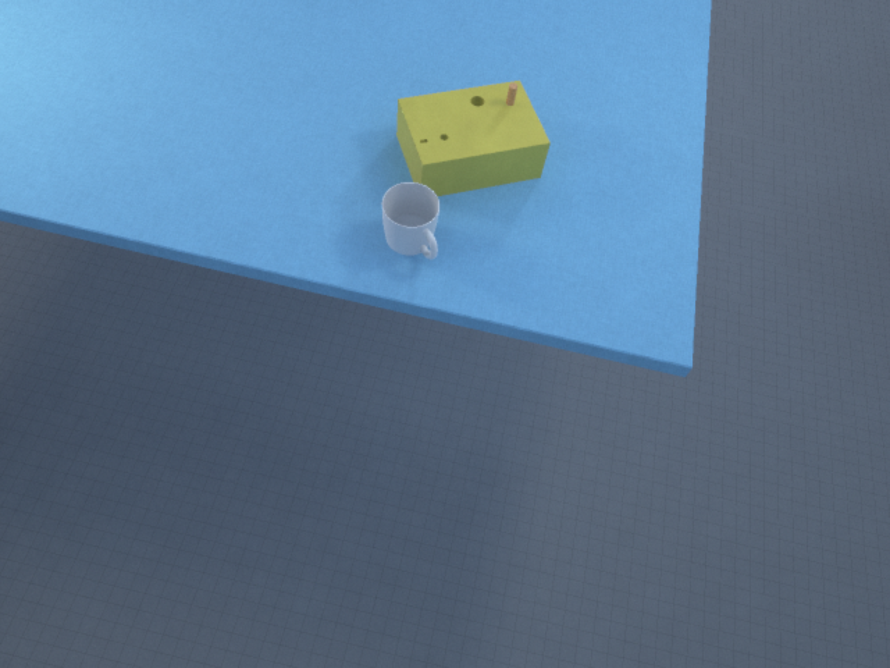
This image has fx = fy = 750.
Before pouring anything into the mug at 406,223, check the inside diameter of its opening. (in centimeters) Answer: 7 centimeters.
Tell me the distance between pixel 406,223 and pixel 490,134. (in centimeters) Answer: 18 centimeters.
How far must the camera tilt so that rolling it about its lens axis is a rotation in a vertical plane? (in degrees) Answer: 60 degrees.
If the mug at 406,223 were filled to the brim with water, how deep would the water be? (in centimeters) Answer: 6 centimeters.
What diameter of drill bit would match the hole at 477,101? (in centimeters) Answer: 2 centimeters.
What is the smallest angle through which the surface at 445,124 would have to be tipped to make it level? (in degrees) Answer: 0 degrees.
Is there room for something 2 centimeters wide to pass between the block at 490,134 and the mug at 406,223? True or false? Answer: True.
